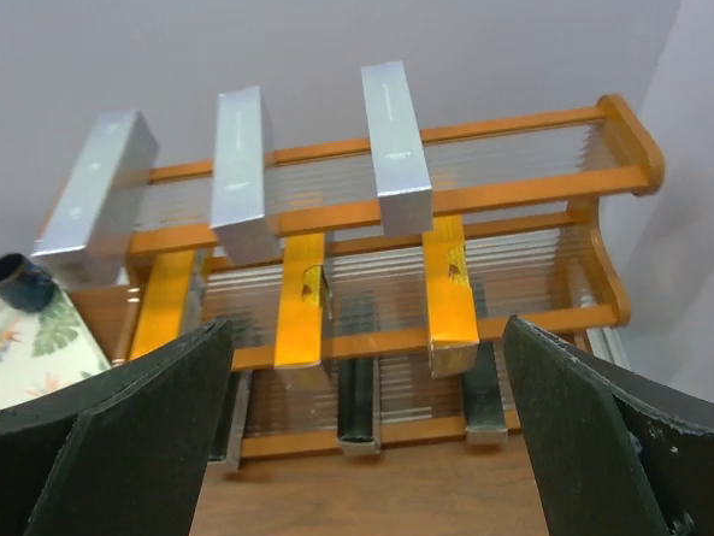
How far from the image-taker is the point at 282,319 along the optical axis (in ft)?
1.39

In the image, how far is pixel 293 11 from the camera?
1.537 feet

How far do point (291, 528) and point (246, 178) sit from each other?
37.9 centimetres

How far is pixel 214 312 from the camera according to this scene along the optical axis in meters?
0.50

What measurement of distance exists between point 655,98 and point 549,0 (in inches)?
6.59

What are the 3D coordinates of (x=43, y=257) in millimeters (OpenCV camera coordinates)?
(-212, -7, 324)

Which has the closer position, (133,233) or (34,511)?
(34,511)

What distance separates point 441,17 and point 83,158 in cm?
35.4

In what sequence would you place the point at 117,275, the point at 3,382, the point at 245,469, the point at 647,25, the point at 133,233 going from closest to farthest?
1. the point at 117,275
2. the point at 133,233
3. the point at 647,25
4. the point at 245,469
5. the point at 3,382

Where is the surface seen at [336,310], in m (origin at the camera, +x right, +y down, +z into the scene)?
(-0.020, 0.043, 0.479)

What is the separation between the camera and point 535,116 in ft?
1.37

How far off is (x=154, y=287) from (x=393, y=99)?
0.938 feet

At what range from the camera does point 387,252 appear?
52.0 cm

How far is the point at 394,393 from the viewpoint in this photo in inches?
22.55

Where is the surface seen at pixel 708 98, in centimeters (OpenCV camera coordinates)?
(32.0, -15.5, 41.8)

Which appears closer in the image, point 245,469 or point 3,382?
point 245,469

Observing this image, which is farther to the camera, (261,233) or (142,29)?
(142,29)

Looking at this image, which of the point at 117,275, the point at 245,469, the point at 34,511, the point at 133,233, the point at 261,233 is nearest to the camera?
the point at 34,511

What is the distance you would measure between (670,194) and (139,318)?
0.55 metres

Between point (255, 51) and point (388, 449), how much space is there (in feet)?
1.51

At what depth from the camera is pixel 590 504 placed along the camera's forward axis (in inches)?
3.55

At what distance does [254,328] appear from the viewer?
489 mm

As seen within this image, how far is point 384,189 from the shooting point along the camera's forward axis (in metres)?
0.32
